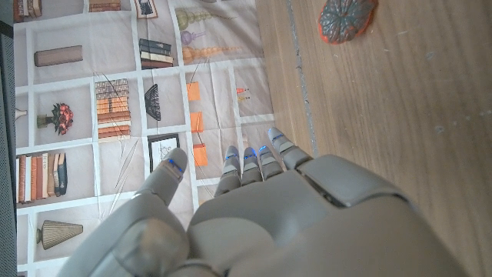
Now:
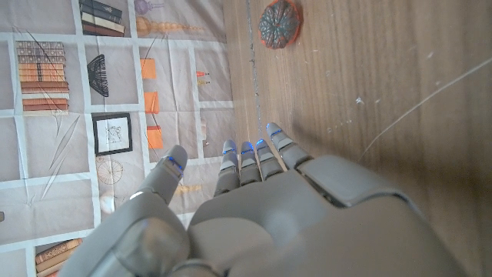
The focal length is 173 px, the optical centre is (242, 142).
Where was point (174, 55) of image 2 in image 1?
[215, 75]
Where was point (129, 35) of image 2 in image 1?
[177, 64]
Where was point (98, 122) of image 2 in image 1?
[153, 144]
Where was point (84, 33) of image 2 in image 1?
[142, 68]
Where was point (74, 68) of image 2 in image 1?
[134, 99]
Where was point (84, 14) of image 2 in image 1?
[142, 52]
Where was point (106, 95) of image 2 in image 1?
[159, 118]
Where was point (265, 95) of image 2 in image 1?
[319, 101]
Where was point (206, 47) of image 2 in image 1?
[244, 64]
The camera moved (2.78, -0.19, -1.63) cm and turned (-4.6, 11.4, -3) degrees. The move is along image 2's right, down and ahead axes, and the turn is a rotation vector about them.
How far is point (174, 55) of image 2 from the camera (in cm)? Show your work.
Same point in image 1: (215, 75)
Lens distortion: small, but non-square pixels can throw off triangulation
Depth ≈ 53.1 cm
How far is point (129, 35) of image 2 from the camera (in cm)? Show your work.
Same point in image 1: (177, 64)
Lens distortion: small, but non-square pixels can throw off triangulation
Depth ≈ 50.6 cm
